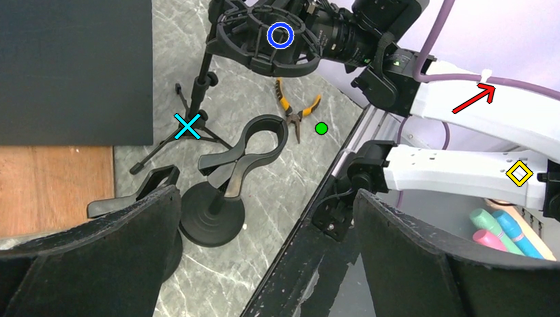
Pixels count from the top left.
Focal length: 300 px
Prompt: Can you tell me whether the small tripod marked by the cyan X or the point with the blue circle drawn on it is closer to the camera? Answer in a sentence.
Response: That's the point with the blue circle drawn on it.

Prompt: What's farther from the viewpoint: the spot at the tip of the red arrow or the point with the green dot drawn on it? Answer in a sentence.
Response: The point with the green dot drawn on it.

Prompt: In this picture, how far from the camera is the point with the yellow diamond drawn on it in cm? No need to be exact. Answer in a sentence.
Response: That's 36 cm.

